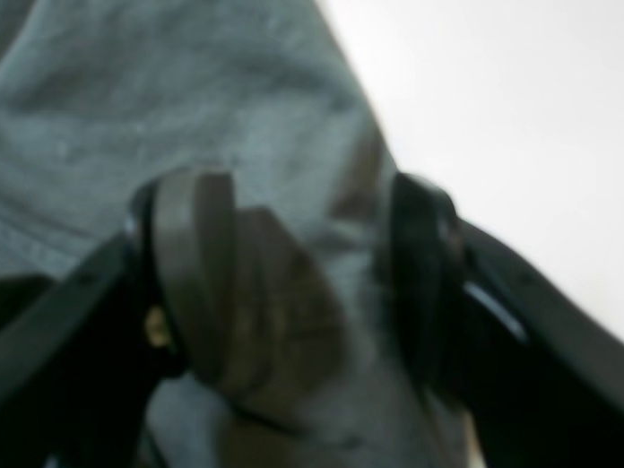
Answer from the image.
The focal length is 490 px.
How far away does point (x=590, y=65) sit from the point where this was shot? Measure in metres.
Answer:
Point (x=590, y=65) sits about 0.120 m away.
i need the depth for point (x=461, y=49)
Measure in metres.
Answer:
I'd estimate 0.126 m.
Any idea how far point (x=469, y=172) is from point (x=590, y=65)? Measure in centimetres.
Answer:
Estimated: 3.9 cm.
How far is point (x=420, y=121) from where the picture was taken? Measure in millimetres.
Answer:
Its depth is about 126 mm.
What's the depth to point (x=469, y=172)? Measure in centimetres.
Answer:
Close to 12.2 cm.
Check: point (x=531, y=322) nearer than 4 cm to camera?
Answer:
nope
